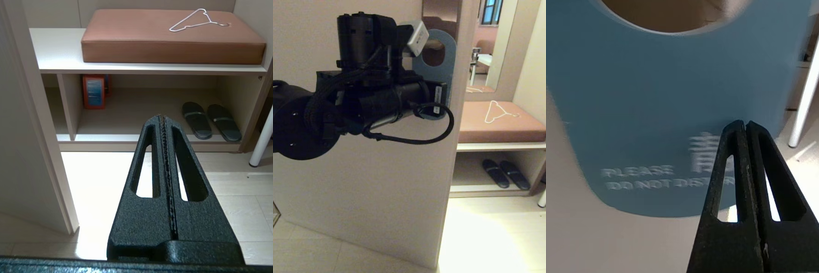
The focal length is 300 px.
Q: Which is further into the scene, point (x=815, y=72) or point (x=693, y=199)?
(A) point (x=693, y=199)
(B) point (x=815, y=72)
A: (B) point (x=815, y=72)
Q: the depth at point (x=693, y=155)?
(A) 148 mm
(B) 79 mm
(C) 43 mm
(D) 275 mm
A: (A) 148 mm
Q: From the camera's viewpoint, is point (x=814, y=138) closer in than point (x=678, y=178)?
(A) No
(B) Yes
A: (A) No
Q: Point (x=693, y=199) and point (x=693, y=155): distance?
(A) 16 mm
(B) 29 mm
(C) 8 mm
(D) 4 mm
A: (B) 29 mm
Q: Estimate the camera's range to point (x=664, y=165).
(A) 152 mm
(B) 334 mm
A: (A) 152 mm
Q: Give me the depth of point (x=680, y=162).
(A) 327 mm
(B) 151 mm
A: (B) 151 mm
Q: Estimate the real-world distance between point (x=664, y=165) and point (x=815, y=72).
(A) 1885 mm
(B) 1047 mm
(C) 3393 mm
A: (B) 1047 mm
